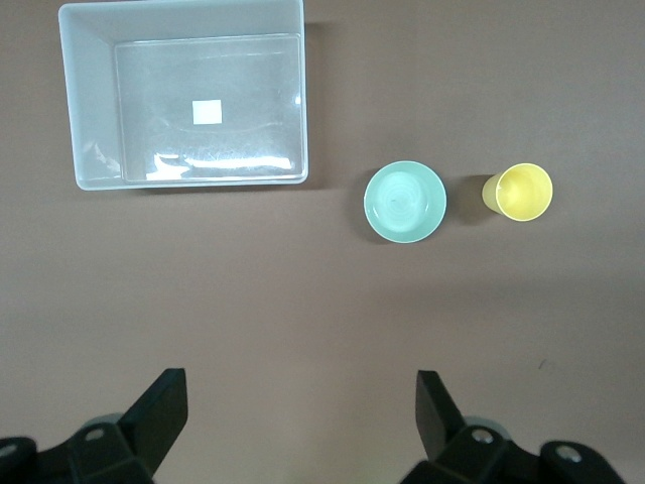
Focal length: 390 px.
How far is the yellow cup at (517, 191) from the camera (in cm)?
57.1
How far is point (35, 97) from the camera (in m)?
0.613
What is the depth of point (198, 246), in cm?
63.1
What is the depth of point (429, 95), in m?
0.593
